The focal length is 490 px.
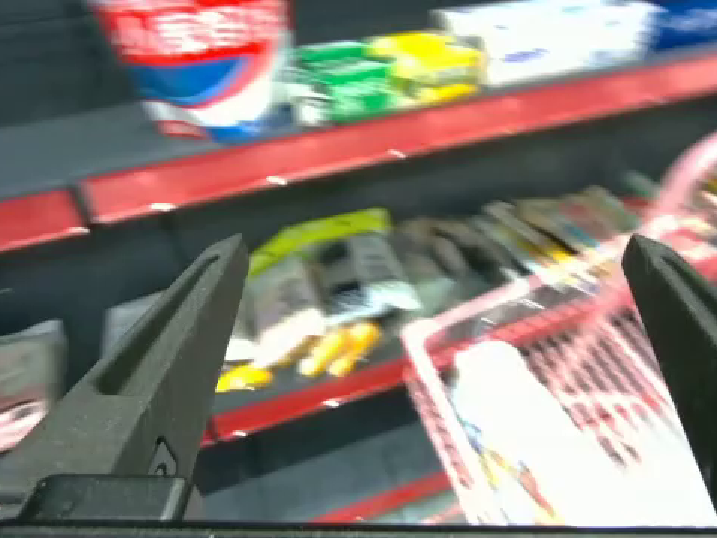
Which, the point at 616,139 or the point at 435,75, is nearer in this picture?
the point at 435,75

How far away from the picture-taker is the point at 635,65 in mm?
538

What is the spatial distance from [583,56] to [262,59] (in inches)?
13.91

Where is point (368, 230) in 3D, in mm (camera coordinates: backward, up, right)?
(-858, 66, 19)

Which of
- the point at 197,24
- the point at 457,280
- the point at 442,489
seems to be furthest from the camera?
the point at 442,489

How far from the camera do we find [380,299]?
0.743 meters

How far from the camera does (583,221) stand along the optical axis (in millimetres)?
919

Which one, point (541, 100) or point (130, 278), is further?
point (130, 278)

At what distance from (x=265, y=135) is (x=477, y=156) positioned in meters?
0.547

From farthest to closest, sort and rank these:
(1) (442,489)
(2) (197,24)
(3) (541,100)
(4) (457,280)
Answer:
(1) (442,489) → (4) (457,280) → (3) (541,100) → (2) (197,24)

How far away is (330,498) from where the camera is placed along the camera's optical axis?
40.75 inches

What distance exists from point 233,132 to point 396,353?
440mm

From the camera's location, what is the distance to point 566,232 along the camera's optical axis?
0.900 meters

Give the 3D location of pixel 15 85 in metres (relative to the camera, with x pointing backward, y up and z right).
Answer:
(-0.648, 0.231, -0.430)

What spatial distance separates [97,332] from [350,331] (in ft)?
1.547

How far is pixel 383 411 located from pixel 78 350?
0.623 meters

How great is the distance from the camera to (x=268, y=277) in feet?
2.847

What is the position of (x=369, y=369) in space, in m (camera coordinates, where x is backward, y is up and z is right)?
(-0.768, -0.160, 0.019)

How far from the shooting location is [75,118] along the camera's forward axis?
55.0cm

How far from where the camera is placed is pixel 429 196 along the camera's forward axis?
935 mm

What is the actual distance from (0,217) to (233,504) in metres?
0.815

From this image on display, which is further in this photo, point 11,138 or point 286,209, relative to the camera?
point 286,209

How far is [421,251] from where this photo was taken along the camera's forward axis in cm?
87.3
